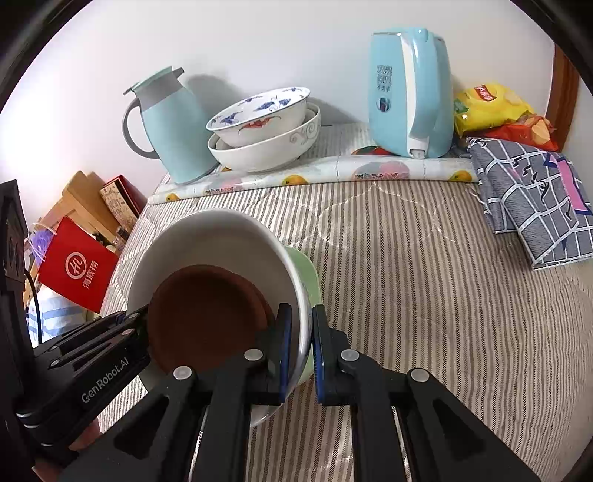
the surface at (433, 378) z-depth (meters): 0.061
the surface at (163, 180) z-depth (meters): 0.462
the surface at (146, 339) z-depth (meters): 0.099
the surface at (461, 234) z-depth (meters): 0.229
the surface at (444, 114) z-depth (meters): 0.233
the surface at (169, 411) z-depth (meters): 0.047
